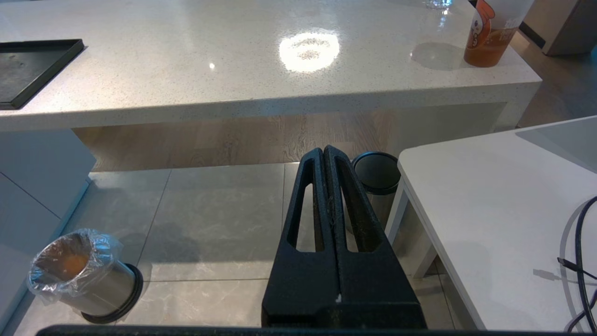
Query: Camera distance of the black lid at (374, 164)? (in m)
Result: 1.078
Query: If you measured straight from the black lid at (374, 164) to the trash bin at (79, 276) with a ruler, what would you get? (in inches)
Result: 39.8
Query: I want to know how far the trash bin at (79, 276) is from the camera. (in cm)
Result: 88.1
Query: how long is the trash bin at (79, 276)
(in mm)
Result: 353
